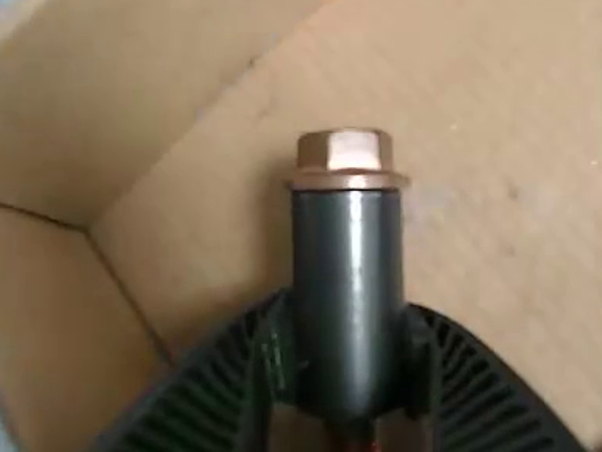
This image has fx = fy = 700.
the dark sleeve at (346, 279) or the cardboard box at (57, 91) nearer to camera The closer one is the dark sleeve.
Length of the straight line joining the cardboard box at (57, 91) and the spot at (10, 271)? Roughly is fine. 0.03m
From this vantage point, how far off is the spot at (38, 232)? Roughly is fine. Roughly 0.15m.
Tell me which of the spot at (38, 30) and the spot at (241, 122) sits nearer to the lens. The spot at (38, 30) is the nearer one.
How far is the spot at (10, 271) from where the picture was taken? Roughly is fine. About 0.13m.
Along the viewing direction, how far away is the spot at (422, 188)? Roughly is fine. That's 0.14m.
